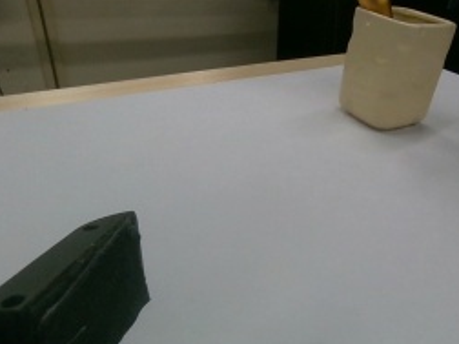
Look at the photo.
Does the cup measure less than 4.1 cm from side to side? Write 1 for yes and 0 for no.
0
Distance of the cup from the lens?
37.8 cm
